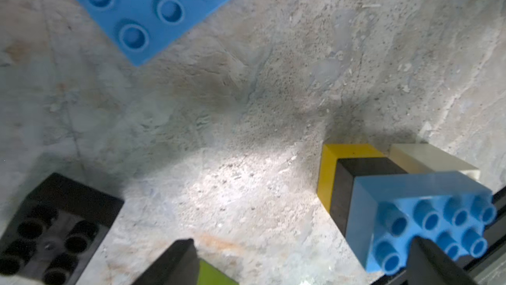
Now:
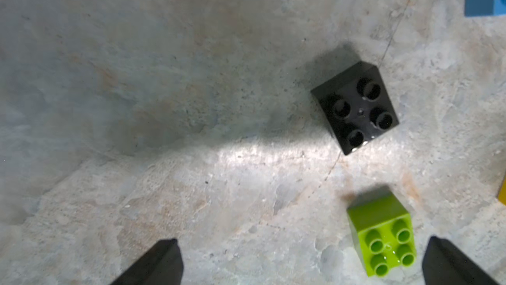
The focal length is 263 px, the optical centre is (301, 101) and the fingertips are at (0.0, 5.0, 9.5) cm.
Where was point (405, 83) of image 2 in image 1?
[129, 161]
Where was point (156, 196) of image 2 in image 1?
out of view
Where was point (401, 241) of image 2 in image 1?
out of view
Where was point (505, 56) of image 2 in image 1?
[231, 71]
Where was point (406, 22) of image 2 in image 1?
[77, 107]
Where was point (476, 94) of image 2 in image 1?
[225, 124]
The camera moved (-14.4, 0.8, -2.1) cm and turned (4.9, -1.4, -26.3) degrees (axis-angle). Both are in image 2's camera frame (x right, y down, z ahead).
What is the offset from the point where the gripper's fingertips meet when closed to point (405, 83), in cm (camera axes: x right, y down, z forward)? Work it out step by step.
In image 1: (129, 161)
Lens distortion: small
Corrected for the turn = (129, 161) rotated by (-4.9, 1.4, 26.3) degrees = (123, 102)
Disparity in x = 123 - 405 = -282 px
Pixels from centre = 123 - 301 = -178 px
Depth = (focal length * move right - pixels from centre * move ahead) / disparity = (263 * (-14.4) - (-178) * (-2.1)) / (-282) = (-3787.2 - 373.8) / (-282) = -4161 / (-282) = 14.8 cm
Right of the camera = (x - centre x) * depth / focal length = (405 - 301) * 14.8 / 263 = 5.9 cm
Down from the camera = (y - centre y) * depth / focal length = (83 - 101) * 14.8 / 263 = -1.0 cm
Offset = (right, down, depth) - fingertips = (5.9, -1.0, 14.8) - (0.0, 5.0, 9.5) = (5.9, -6.0, 5.3) cm
Between the fingers? no
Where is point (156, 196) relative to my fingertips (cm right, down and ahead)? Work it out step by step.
In image 1: out of view, so can't triangulate
Depth by eye ≈ 14.0 cm
Right of the camera ≈ -7.7 cm
Down from the camera ≈ 4.7 cm
Offset = (right, down, depth) - fingertips = (-7.7, 4.7, 14.0) - (0.0, 5.0, 9.5) = (-7.7, -0.3, 4.5) cm
Between the fingers? no
